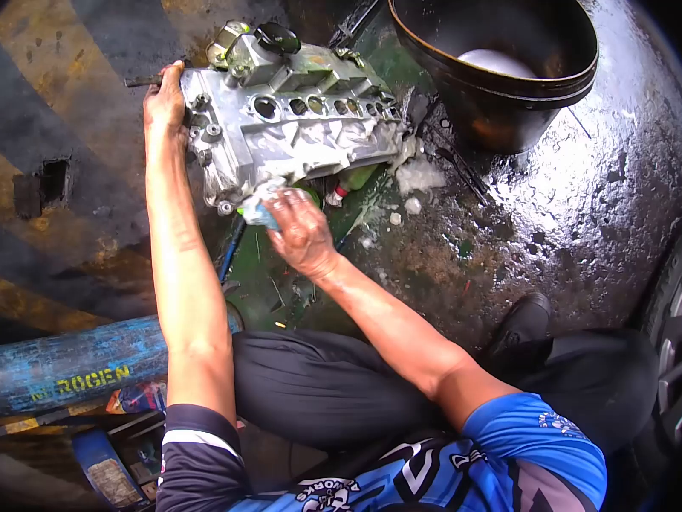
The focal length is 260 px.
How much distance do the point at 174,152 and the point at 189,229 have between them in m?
0.097

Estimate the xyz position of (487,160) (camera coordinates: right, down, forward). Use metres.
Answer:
(0.340, -0.218, 0.510)

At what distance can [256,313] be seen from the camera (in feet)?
3.018

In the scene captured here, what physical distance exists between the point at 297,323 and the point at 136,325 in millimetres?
533

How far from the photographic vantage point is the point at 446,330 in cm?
58.3

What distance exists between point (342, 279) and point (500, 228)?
40.2cm

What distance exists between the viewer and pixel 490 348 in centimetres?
50.0

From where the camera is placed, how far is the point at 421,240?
610mm

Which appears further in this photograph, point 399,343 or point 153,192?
point 399,343

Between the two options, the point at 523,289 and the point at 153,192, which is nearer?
the point at 153,192

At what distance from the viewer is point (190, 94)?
24.9 centimetres

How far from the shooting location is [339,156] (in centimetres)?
42.3

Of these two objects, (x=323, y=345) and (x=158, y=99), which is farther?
(x=323, y=345)

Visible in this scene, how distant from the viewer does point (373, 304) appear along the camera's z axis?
1.176 feet

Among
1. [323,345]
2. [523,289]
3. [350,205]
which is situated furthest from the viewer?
[350,205]

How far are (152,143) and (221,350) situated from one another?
0.868ft

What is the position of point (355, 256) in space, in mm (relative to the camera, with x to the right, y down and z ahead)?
(40, 1, 710)

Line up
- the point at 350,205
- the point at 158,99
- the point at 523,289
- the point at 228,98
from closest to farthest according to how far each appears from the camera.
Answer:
the point at 158,99 < the point at 228,98 < the point at 523,289 < the point at 350,205

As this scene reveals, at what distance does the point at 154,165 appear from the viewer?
0.230m

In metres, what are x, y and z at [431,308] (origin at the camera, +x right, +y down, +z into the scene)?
(0.222, 0.125, 0.609)

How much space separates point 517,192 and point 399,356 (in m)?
0.448

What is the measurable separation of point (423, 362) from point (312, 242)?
0.221m

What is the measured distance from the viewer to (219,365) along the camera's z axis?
26.8 centimetres
